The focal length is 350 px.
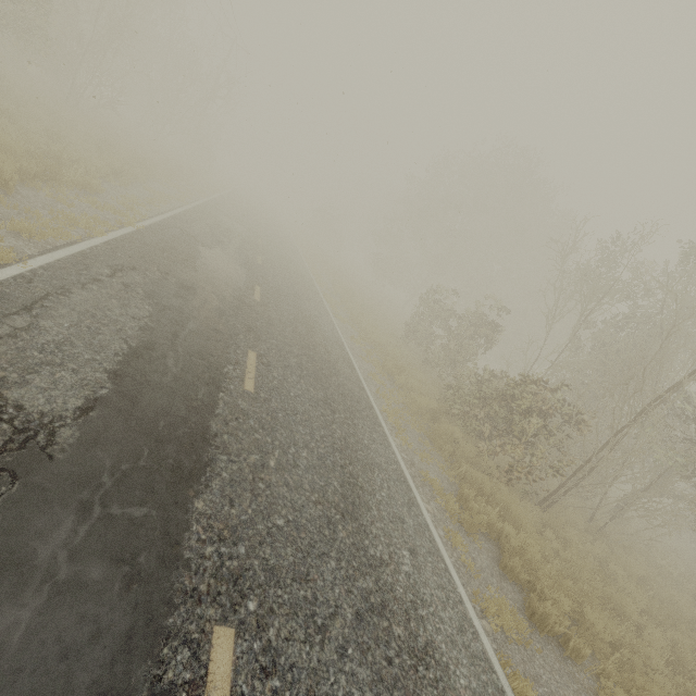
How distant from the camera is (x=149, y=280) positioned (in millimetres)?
7141

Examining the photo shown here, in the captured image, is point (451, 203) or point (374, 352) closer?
point (374, 352)

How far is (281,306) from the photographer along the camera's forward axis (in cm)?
1124

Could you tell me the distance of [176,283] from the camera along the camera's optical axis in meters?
7.79

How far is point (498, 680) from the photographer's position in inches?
161

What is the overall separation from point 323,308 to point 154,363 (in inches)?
425

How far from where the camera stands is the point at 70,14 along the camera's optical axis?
18.0 m

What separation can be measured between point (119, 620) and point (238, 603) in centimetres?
89

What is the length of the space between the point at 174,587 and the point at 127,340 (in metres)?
3.53

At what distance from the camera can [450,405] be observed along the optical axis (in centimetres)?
1206

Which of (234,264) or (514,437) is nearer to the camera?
(514,437)

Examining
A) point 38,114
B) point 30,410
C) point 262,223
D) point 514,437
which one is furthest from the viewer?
point 262,223

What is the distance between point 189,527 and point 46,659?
1.23 metres

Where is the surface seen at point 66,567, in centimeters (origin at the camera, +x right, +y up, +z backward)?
(-198, -155, -246)

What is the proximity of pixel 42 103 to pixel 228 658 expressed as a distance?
65.7 ft

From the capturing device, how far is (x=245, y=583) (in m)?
3.10

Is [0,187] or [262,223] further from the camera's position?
[262,223]

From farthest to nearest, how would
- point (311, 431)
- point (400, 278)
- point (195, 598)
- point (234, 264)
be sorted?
point (400, 278), point (234, 264), point (311, 431), point (195, 598)

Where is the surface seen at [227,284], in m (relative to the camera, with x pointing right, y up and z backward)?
(-3.39, 1.79, -9.80)

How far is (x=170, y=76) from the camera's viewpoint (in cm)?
3450

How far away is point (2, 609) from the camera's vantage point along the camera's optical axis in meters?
2.11

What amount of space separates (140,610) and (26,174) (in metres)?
10.0

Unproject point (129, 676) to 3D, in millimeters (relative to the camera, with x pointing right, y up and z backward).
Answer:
(-1369, -2066, -2186)
